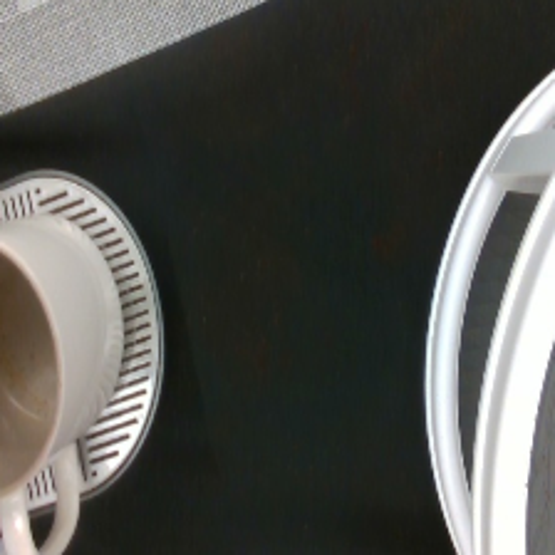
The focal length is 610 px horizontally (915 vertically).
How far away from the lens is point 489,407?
0.772ft

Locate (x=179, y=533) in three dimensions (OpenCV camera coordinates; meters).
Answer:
(-0.076, 0.121, 0.433)

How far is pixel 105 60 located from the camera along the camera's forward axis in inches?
16.33

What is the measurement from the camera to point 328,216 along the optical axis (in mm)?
410

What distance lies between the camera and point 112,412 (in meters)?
0.404

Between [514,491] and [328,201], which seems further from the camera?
[328,201]

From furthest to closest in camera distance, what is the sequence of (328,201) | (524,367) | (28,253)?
(328,201) > (28,253) > (524,367)

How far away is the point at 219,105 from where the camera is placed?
1.348ft

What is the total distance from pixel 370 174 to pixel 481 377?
0.372 ft

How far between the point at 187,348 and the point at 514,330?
0.247 metres

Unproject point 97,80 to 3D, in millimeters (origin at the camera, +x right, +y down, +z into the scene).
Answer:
(-128, -89, 416)

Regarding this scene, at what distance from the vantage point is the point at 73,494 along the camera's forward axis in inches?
15.00

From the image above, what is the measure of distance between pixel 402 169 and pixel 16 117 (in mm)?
263

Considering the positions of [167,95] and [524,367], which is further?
[167,95]

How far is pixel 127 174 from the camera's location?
41.8 centimetres

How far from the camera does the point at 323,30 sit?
40.2cm

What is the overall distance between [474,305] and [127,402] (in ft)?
0.749

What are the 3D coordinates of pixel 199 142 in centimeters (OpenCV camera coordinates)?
(-5.9, -6.2, 41.4)

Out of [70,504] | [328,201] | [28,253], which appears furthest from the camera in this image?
[328,201]

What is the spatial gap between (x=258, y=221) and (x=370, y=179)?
0.254 feet

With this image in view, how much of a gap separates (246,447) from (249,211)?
110mm

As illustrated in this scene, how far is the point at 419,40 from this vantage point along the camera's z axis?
0.398 meters
